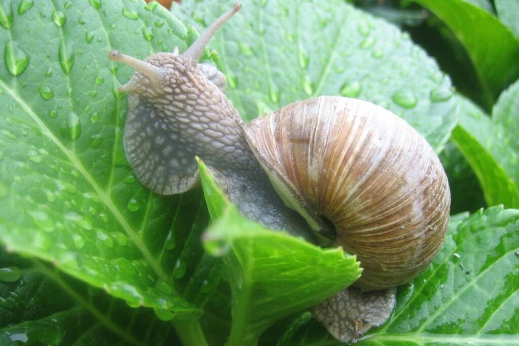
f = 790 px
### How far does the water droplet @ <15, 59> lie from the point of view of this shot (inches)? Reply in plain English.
From the lens, the water droplet @ <15, 59> is about 5.4 inches away.

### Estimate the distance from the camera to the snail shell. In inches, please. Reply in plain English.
In this image, the depth of the snail shell is roughly 5.5 inches.

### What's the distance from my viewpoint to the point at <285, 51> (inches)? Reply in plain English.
The point at <285, 51> sits 7.3 inches from the camera.

